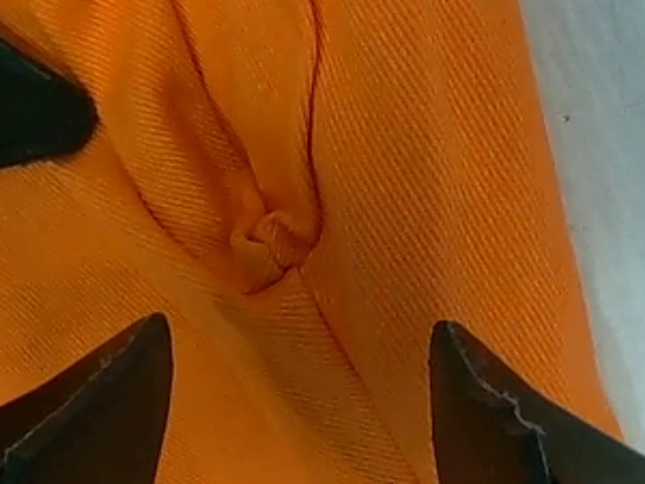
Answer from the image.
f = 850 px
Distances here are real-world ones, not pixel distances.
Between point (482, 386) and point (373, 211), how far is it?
It's about 6.2 centimetres.

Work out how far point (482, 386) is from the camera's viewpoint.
The depth is 11.1 centimetres.

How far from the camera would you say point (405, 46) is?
It's about 15.6 centimetres away.

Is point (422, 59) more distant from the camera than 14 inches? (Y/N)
N

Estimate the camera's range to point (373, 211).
About 16.6 centimetres.

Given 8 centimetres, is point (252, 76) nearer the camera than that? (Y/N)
N

